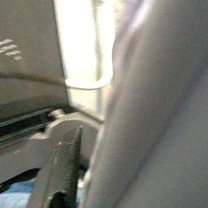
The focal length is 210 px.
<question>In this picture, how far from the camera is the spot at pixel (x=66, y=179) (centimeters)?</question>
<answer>approximately 7.1 centimeters</answer>
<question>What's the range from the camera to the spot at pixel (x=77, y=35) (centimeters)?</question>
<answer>approximately 66.2 centimeters</answer>
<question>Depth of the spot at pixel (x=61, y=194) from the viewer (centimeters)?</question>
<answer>approximately 7.0 centimeters</answer>
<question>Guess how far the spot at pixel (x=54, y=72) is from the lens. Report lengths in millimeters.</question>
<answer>approximately 382 millimeters</answer>
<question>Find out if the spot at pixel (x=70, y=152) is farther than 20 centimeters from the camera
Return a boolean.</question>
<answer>false</answer>
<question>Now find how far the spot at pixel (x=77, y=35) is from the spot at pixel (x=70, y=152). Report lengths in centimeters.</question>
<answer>approximately 63.5 centimeters</answer>
